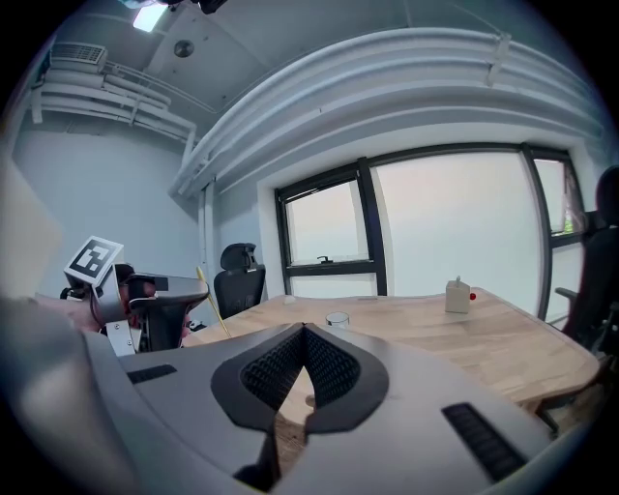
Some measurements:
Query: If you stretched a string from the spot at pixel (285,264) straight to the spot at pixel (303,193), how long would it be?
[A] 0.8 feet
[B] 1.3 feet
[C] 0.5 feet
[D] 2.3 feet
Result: [D]
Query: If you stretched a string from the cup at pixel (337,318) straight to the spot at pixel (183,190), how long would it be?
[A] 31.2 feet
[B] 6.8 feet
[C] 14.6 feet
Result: [B]
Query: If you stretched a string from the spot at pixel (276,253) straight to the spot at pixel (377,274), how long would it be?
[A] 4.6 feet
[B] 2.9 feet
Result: [B]
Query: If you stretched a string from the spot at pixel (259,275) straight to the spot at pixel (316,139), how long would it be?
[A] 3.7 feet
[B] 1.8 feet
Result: [A]
